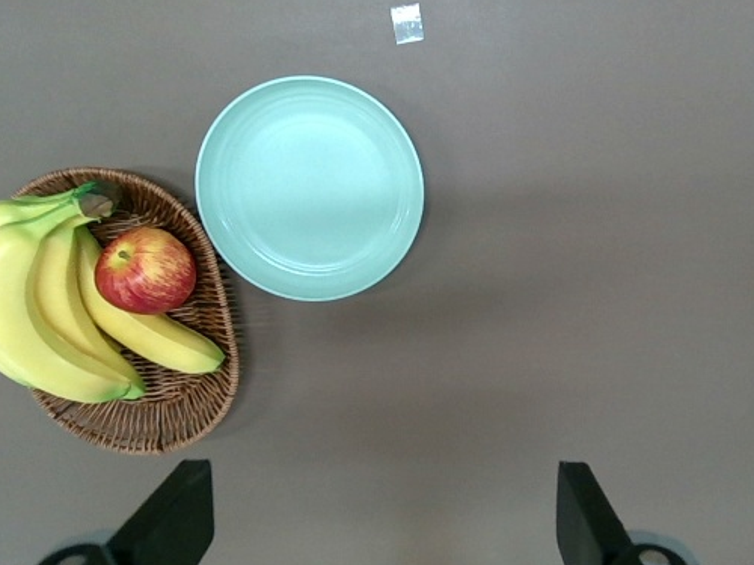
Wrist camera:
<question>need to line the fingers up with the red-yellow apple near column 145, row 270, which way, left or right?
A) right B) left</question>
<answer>B) left</answer>
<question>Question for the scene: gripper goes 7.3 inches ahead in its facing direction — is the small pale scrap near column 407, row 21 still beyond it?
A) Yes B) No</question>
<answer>A) Yes</answer>
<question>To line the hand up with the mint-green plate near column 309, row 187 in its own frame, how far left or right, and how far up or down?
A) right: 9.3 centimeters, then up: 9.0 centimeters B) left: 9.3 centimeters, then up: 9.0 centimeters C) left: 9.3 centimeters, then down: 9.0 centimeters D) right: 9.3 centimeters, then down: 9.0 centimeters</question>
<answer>B) left: 9.3 centimeters, then up: 9.0 centimeters</answer>
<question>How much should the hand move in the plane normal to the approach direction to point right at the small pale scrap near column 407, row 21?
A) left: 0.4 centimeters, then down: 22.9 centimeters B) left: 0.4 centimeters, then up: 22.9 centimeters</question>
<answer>B) left: 0.4 centimeters, then up: 22.9 centimeters</answer>
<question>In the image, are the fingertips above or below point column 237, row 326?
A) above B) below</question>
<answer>B) below</answer>
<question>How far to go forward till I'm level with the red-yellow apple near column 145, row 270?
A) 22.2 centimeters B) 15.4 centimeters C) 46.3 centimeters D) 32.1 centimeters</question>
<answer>D) 32.1 centimeters</answer>
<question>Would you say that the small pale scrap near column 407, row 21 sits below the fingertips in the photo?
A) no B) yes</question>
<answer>A) no</answer>
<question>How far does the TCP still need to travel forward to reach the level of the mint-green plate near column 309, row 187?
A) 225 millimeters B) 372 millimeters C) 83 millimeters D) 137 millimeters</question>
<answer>B) 372 millimeters</answer>
